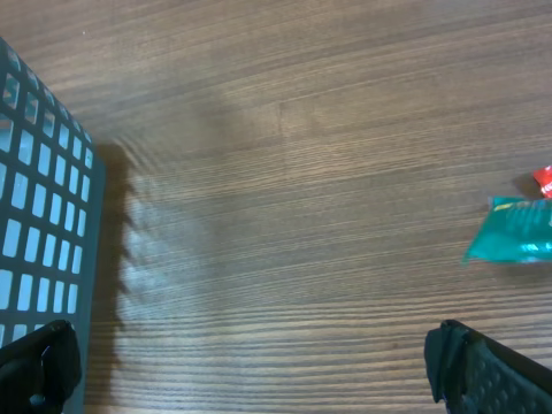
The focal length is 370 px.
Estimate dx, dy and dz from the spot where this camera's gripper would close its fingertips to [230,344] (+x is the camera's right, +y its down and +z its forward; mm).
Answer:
(-38, 96, 256)

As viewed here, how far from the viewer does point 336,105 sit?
41.4cm

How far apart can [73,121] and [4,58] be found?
0.094 metres

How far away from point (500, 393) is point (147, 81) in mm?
478

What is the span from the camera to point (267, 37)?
1.492ft

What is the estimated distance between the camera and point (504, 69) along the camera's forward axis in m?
0.400

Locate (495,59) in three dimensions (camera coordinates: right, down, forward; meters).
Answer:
(0.232, -0.157, 0.405)

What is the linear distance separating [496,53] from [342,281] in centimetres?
29.5

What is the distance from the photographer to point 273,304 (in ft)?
1.173

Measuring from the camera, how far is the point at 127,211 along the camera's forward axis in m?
0.408

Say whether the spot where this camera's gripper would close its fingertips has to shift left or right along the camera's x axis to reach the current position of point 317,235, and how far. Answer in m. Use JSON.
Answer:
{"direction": "right", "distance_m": 0.046}

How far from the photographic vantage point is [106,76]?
47.2 cm

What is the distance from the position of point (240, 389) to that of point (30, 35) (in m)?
0.553

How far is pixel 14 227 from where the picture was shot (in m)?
0.262

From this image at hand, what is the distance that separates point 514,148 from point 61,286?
0.442 metres

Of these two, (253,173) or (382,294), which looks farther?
(253,173)

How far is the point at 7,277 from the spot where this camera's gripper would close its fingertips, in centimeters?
24.4

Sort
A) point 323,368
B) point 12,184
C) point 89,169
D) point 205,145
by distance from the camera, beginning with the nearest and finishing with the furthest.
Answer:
point 12,184
point 323,368
point 89,169
point 205,145

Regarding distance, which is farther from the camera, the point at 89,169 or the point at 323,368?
the point at 89,169

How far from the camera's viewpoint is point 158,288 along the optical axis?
0.377 m

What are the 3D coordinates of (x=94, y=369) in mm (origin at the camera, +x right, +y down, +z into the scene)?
(-180, 162, 360)

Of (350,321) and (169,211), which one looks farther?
(169,211)

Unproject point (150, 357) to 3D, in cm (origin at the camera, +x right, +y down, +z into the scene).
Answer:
(-12.3, 14.7, 35.7)

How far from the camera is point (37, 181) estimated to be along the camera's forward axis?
291 mm

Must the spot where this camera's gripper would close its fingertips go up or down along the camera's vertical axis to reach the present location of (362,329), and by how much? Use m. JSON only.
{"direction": "down", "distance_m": 0.077}

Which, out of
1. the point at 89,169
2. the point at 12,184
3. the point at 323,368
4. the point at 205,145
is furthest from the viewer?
the point at 205,145

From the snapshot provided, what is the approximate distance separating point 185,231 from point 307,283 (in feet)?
0.453
